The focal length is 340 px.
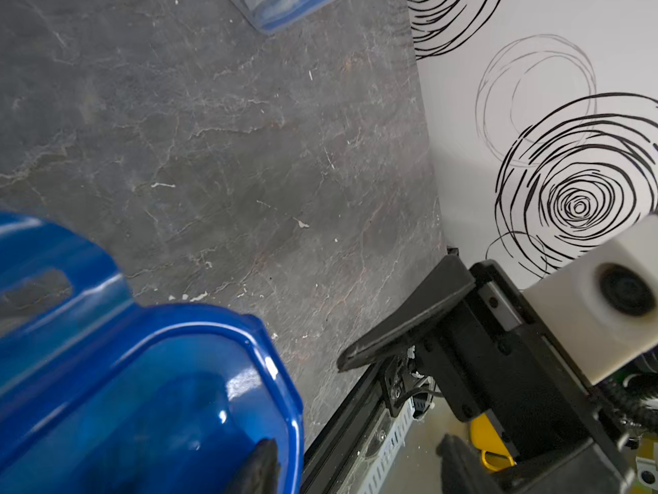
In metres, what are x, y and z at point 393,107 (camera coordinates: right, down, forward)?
(0.102, -0.201, 0.522)

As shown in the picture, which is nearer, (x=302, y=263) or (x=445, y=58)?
(x=302, y=263)

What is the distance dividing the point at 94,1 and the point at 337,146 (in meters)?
0.236

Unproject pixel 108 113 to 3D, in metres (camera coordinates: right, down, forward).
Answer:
(-0.127, -0.073, 0.211)

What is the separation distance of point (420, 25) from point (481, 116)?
200mm

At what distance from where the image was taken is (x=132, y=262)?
215 mm

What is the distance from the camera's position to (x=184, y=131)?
0.248m

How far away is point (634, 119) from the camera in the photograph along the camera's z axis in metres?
0.504

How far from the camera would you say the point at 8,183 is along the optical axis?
0.175 m

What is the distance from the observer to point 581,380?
0.493 feet

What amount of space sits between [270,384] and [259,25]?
11.69 inches

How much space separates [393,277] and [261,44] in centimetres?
30.9

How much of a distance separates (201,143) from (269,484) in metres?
0.227

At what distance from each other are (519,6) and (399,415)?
2.106 ft

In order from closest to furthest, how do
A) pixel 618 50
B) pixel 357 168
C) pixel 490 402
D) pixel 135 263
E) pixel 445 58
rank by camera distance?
1. pixel 490 402
2. pixel 135 263
3. pixel 357 168
4. pixel 618 50
5. pixel 445 58

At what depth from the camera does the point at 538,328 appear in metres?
0.162

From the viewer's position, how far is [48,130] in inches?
7.42

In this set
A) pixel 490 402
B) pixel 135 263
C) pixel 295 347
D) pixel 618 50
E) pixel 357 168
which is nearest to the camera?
pixel 490 402

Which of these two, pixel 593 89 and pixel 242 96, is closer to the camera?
pixel 242 96

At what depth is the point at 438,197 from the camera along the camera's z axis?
71.2 cm

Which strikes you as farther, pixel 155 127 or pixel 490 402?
pixel 155 127

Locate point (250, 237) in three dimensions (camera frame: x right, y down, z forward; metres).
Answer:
(-0.063, -0.007, 0.285)

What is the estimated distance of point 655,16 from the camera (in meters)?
0.462
